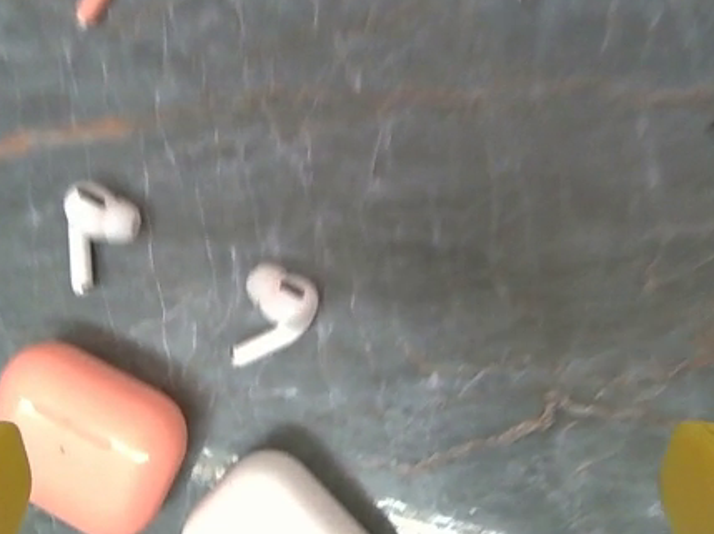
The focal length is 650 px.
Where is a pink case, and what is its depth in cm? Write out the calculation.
Location: (89, 436)
Edge pixels: (43, 510), (118, 369)
Apparent size = √((118 - 43)² + (510 - 369)²) = 160 px
Actual size ≈ 4.4 cm
Depth = focal length × actual size / apparent size = 650 × 4.4 / 160 = 17.9 cm
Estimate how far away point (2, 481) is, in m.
0.088
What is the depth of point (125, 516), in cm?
18.1
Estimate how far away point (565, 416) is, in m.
0.183
